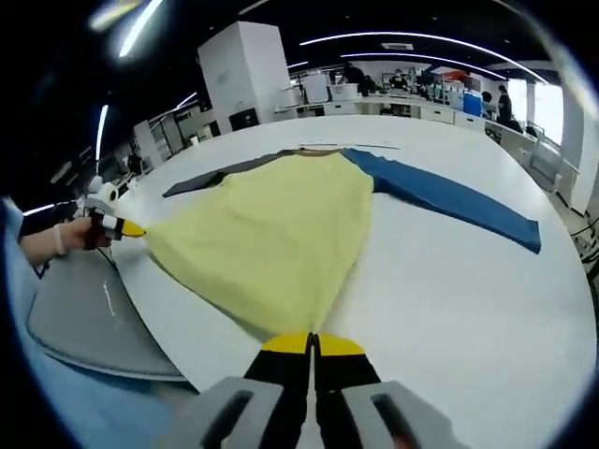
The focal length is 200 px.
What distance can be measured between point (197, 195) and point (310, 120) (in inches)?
31.78

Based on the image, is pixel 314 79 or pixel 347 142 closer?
pixel 347 142

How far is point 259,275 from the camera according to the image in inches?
7.68

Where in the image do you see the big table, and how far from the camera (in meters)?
[449, 281], 0.153 meters

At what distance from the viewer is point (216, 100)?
2277mm

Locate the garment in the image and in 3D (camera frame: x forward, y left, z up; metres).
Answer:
(271, 238), at (0.237, 0.046, 0.000)

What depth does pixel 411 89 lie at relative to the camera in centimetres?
365.1

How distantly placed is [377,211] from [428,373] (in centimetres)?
20.1

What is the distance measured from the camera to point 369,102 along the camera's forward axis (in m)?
1.805

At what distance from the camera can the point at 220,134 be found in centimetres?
279.0

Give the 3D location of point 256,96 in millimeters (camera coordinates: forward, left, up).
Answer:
(2084, 709, 1926)

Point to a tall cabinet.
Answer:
(248,69)

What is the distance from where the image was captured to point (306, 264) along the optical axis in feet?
0.648

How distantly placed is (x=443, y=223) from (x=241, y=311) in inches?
9.99

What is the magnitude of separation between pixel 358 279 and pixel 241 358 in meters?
0.128

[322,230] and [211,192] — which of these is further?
[211,192]

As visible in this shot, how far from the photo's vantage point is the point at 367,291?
16.8 cm

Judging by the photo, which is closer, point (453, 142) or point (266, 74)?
point (453, 142)

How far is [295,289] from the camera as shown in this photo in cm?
16.7

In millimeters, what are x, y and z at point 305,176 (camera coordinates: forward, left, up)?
(350, 7, 116)
